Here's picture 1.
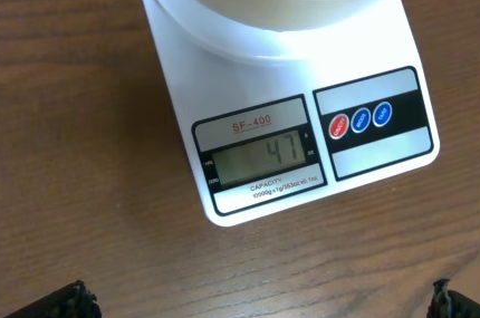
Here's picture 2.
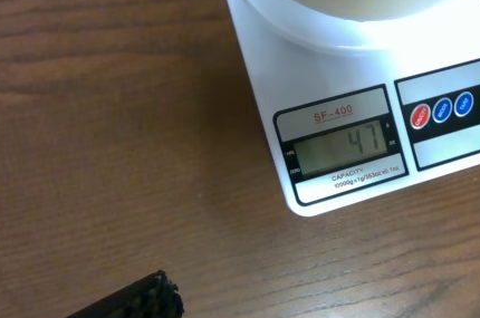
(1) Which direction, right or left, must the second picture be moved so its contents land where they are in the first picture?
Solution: left
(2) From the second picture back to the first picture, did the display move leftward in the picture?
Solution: yes
